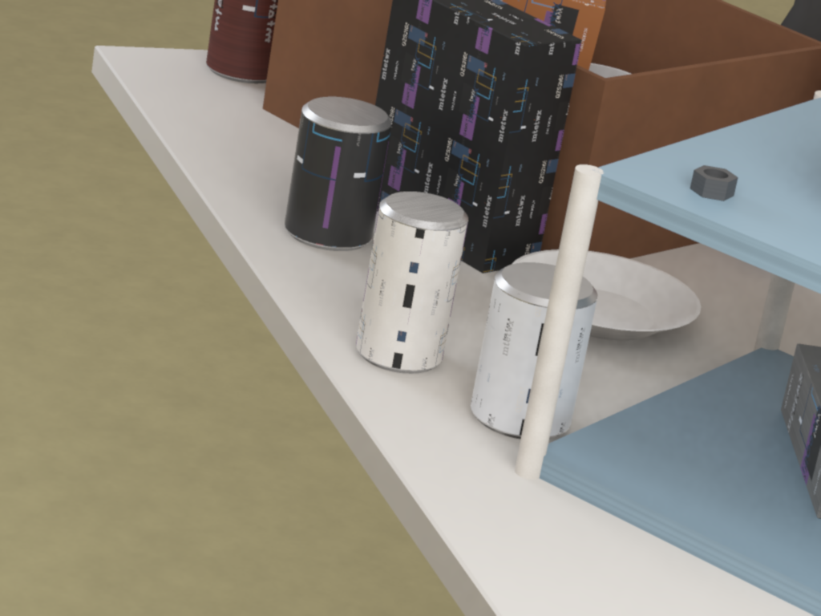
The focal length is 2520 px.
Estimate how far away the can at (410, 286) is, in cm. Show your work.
Actual span ≈ 13.3 cm
Edge pixels: (396, 371), (427, 193)
Apparent span = sqrt((427 - 396)^2 + (371 - 193)^2) = 181 px
Depth = focal length * actual span / apparent span = 2520 * 13.3 / 181 = 185.2 cm
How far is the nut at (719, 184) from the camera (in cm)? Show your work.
Actual span ≈ 2.9 cm
Edge pixels: (692, 179), (735, 187)
Apparent span = sqrt((735 - 692)^2 + (187 - 179)^2) = 44 px
Depth = focal length * actual span / apparent span = 2520 * 2.9 / 44 = 166.1 cm
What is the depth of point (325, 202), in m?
2.043
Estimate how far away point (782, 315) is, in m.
1.967
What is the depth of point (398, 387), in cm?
184.4
